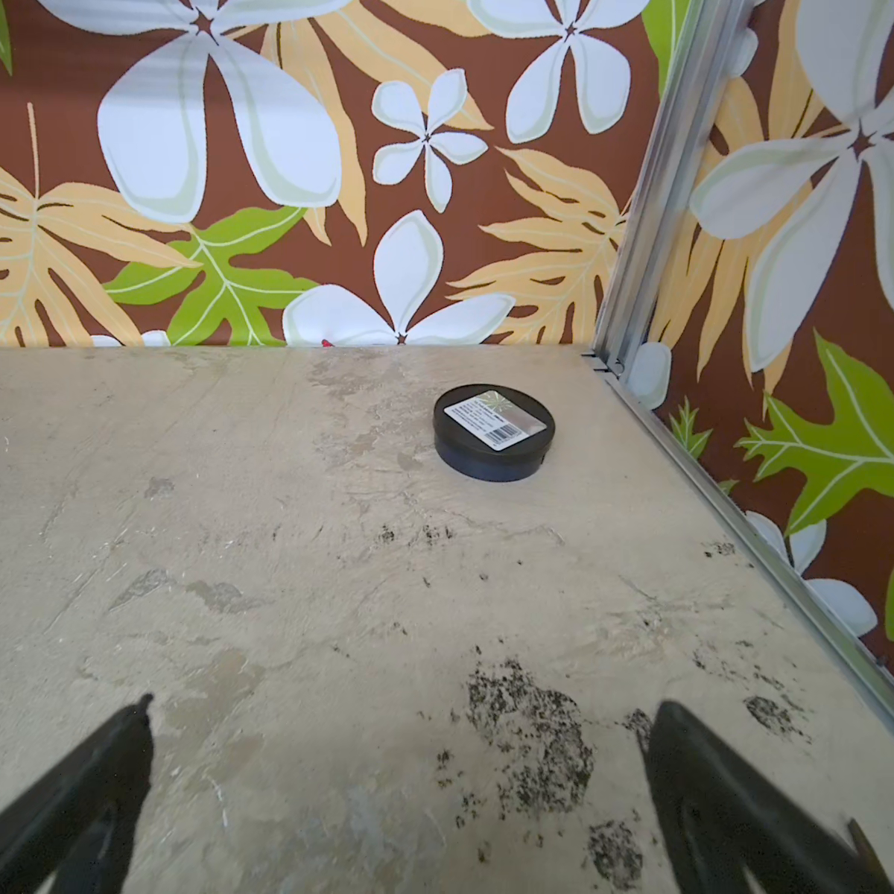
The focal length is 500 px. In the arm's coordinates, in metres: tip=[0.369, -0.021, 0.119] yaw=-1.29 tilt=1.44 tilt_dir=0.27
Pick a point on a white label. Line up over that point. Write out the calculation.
White label: at (494, 429)
Where the gripper would land: below the image
Offset right in the image ≈ 0.067 m
Offset up in the image ≈ 0.231 m
Image right, in the arm's axes = (cos(yaw), sin(yaw)) = (cos(-1.29), sin(-1.29)) = (0.277, -0.961)
Image up, in the arm's axes = (-sin(yaw), cos(yaw)) = (0.961, 0.277)
Move = offset right × image right + offset up × image up = 0.067 × (0.277, -0.961) + 0.231 × (0.961, 0.277) = (0.241, 0.000) m
New position = tip + move = (0.369, -0.021) + (0.241, 0.000) = (0.610, -0.021) m
Length of the move = √(0.241² + 0.000²) = 0.241 m
Lined up before the move (within 0.02 m)? 0.241 ≥ 0.02, so no
